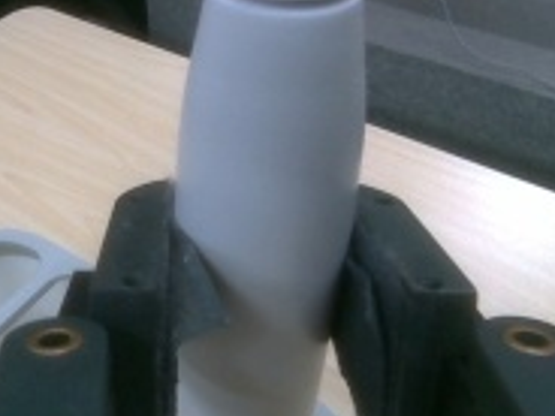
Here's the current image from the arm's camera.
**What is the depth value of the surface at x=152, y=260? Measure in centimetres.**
The depth is 7.8 centimetres.

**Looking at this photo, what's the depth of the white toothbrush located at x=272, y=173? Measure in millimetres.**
About 80 millimetres.

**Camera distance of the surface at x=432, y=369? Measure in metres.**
I'd say 0.078 metres.

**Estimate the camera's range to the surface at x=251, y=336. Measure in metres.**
0.092 metres or so.

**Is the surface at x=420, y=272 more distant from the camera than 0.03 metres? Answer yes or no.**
Yes.

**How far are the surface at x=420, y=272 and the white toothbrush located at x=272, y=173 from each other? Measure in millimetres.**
Approximately 21 millimetres.

